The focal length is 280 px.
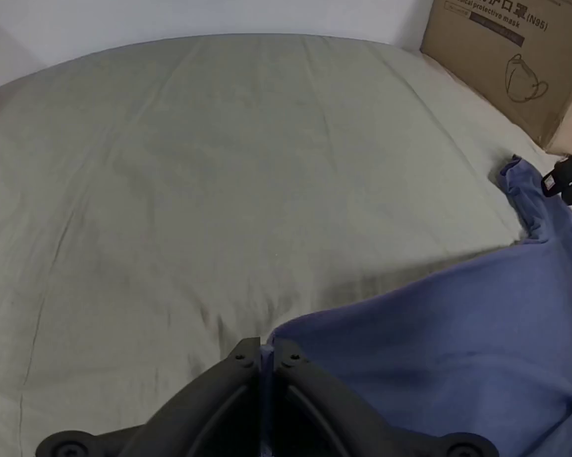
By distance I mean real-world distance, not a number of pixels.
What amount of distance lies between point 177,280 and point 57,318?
0.110 m

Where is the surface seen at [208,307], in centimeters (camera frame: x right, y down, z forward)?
(-5.7, 5.9, 19.8)

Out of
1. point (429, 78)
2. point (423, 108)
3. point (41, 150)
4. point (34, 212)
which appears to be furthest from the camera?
point (429, 78)

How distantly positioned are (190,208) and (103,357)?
0.151 meters

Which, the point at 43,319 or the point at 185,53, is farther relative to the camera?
the point at 185,53

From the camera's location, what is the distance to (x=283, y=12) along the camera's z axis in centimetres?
66.1

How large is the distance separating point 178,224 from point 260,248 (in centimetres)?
7.8

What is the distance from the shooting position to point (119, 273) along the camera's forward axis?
20.3cm

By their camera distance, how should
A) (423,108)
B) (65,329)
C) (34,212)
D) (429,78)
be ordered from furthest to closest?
1. (429,78)
2. (423,108)
3. (34,212)
4. (65,329)

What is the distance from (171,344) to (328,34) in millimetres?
922

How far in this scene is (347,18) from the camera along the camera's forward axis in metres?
0.711

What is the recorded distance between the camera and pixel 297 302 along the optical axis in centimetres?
20.8

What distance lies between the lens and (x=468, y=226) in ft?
0.919

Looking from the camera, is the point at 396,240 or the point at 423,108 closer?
the point at 396,240

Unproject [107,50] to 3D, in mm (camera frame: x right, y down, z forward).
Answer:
(-494, -502, 577)

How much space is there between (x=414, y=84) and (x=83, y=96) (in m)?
0.686

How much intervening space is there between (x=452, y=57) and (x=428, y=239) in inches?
32.52

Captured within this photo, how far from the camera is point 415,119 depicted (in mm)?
420

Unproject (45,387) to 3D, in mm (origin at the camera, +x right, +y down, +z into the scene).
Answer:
(-176, 122, 135)

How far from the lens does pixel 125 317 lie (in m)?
0.183

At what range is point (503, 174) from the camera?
1.111ft

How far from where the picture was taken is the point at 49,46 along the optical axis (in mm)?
500

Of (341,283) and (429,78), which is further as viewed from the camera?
(429,78)
